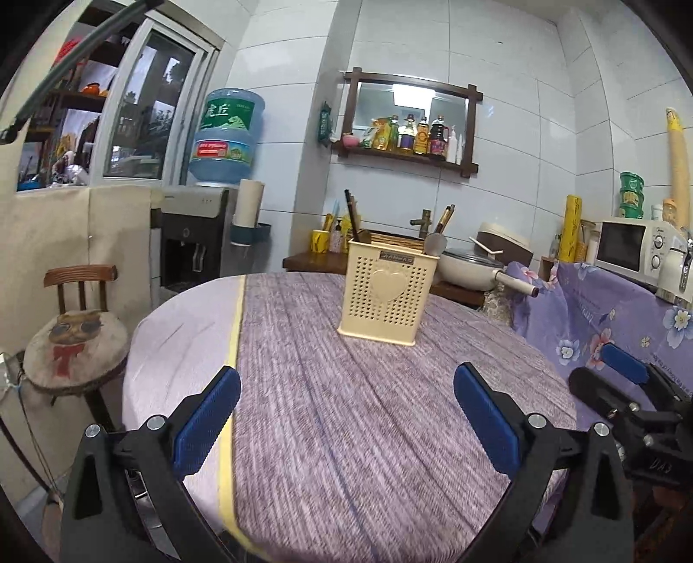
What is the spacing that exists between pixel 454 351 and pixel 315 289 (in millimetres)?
369

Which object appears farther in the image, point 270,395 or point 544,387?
point 544,387

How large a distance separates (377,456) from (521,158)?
158.2cm

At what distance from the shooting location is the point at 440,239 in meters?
0.37

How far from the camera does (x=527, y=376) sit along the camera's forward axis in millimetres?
357

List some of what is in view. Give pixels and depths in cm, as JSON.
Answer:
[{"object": "round table", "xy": [347, 416], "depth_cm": 25.1}]

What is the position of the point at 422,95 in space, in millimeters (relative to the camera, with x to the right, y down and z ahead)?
(418, -1082, 1134)

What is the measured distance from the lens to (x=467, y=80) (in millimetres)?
1047

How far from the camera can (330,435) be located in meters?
0.22

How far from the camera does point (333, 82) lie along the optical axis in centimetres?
104.3

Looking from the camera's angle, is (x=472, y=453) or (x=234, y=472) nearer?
(x=234, y=472)

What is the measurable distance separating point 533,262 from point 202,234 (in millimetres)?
1627

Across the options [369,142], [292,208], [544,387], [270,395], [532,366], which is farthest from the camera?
[369,142]

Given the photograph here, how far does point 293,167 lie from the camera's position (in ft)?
3.22

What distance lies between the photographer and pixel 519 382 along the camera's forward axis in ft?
1.12

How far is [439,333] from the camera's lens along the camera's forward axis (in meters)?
0.50

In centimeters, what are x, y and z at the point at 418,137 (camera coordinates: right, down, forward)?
(35.6, -76.5, 113.7)

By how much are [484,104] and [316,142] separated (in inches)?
38.63
